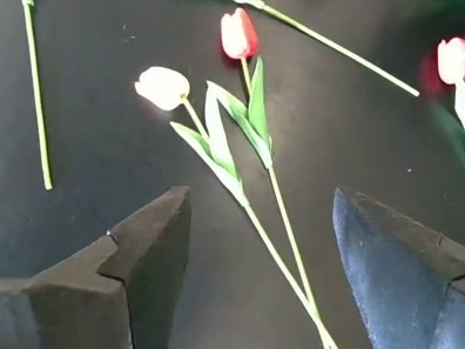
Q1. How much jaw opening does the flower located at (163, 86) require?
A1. 4.7 cm

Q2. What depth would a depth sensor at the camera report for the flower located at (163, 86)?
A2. 35.4 cm

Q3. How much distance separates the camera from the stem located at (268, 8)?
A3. 40.3 cm

